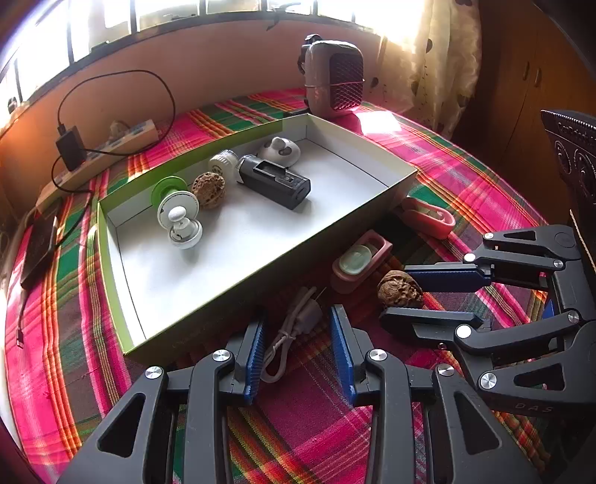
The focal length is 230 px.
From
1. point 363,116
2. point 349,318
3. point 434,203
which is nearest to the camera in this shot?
point 349,318

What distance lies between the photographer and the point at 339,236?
142mm

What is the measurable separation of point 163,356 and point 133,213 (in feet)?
0.472

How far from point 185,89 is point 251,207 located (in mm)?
388

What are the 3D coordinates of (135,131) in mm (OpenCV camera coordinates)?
(-266, -199, 267)

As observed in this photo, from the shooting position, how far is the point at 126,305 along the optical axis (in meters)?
0.111

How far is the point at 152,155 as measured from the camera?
25.0 centimetres

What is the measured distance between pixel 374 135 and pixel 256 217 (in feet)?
0.767

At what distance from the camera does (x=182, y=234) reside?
14.3 centimetres

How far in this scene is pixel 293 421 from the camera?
94mm

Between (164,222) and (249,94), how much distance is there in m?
0.445

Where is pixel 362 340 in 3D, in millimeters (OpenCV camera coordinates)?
(27, 37, 89)

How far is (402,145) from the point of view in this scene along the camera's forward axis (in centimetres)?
28.0

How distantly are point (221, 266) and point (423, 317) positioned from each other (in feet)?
0.410

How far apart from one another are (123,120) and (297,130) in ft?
1.203

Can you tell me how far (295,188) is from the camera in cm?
16.9

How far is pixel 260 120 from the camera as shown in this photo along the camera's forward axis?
0.315 metres

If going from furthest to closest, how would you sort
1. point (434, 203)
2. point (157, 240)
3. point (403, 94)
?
point (403, 94), point (434, 203), point (157, 240)

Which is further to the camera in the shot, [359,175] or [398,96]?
[398,96]

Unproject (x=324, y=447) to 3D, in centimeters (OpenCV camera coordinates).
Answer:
(1.3, 9.9, 8.5)

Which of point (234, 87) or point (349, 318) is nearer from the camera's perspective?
point (349, 318)

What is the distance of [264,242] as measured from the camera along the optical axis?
0.527 ft

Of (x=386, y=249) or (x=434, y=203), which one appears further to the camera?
(x=434, y=203)
